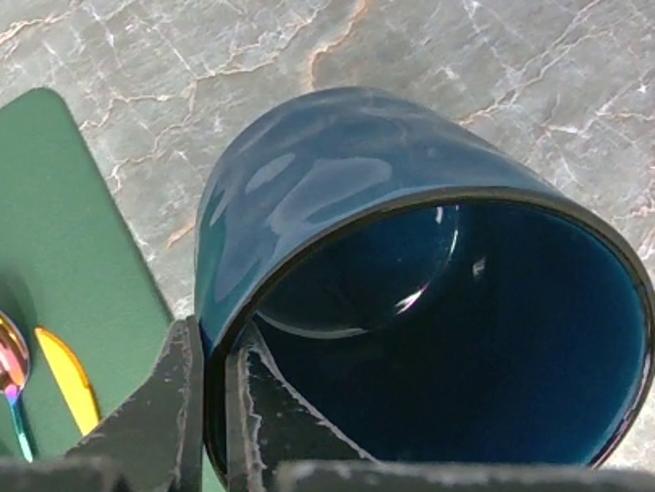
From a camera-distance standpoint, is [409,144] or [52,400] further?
[52,400]

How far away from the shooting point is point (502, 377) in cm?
17.7

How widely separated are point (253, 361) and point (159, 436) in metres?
0.03

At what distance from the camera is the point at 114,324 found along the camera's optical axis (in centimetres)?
31.5

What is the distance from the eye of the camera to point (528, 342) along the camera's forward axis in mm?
175

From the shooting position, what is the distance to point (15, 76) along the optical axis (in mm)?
311

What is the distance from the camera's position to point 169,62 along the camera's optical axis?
0.30 metres

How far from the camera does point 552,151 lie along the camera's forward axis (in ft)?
0.94

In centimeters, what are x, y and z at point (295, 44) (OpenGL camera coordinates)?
(-1.4, 8.4, -29.4)

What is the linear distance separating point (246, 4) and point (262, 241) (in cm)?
19.8

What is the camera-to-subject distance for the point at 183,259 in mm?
309

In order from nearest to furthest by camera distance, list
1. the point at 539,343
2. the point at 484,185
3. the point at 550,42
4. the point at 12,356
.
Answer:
the point at 484,185 < the point at 539,343 < the point at 550,42 < the point at 12,356

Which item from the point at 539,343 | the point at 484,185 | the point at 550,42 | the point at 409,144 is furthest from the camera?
the point at 550,42

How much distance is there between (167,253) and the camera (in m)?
0.31

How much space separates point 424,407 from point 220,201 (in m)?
0.07

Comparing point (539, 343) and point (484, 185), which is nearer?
point (484, 185)

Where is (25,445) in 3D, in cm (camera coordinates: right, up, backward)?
(-14.8, -9.8, -32.3)

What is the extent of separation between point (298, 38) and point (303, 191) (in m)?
0.18

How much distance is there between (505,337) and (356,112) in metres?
0.07

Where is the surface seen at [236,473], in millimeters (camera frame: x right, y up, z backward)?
(-9, -23, -70)

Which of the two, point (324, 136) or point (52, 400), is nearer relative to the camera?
point (324, 136)

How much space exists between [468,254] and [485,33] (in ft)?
0.40

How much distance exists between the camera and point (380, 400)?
187mm
